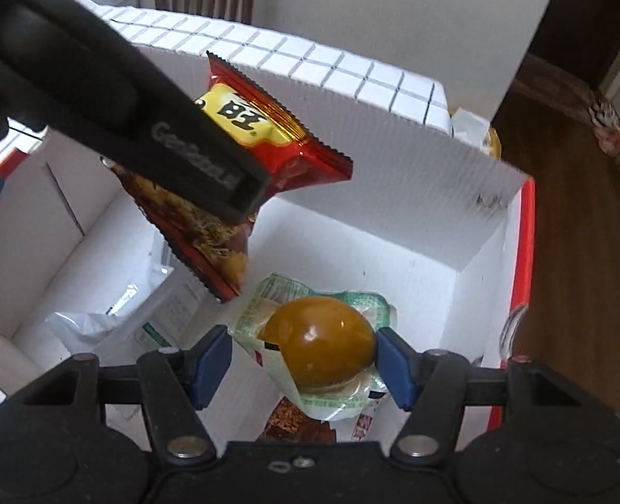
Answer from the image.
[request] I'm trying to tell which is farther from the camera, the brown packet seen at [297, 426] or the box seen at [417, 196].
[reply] the box
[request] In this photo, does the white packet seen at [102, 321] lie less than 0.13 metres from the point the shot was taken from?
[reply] no
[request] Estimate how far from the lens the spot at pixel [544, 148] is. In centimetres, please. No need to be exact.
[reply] 162 centimetres
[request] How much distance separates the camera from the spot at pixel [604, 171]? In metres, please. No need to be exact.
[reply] 1.63 metres
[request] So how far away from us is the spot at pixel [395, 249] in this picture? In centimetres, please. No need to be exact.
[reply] 29 centimetres
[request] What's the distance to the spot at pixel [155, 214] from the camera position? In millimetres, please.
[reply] 162 millimetres
